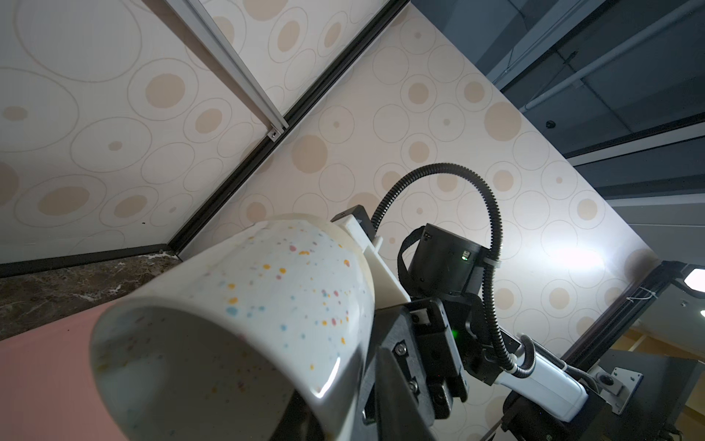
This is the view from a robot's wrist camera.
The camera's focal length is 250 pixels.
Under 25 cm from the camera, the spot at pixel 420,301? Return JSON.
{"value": true}
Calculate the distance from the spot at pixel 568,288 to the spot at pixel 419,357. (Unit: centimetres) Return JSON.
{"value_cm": 78.7}
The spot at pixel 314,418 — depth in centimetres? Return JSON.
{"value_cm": 6.4}
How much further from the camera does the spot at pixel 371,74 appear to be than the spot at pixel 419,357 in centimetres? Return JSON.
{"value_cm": 53.3}
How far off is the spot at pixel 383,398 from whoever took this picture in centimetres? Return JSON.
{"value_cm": 6.8}
